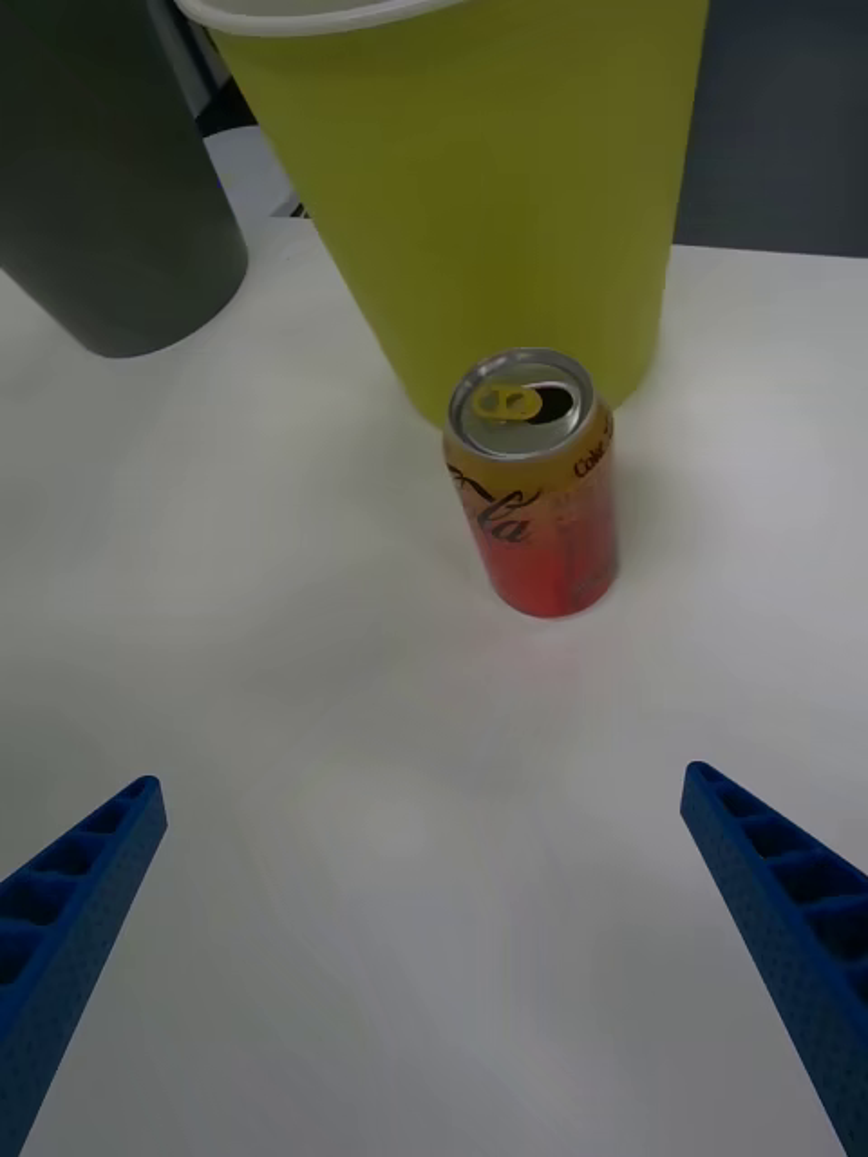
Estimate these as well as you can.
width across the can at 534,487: 0.059 metres
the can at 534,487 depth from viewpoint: 0.248 metres
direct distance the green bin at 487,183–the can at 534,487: 0.114 metres
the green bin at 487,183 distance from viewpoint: 0.257 metres
